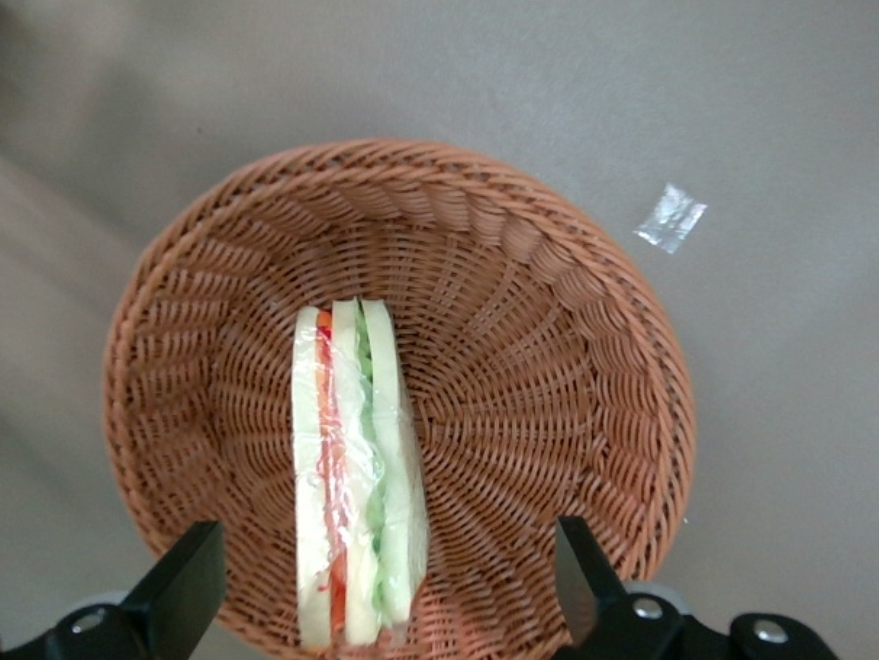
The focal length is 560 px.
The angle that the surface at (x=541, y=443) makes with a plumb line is 89 degrees.
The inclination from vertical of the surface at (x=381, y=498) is 39 degrees.
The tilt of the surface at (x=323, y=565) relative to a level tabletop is 42 degrees.
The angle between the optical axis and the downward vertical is 16 degrees.
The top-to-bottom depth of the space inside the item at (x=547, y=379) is 47 millimeters.
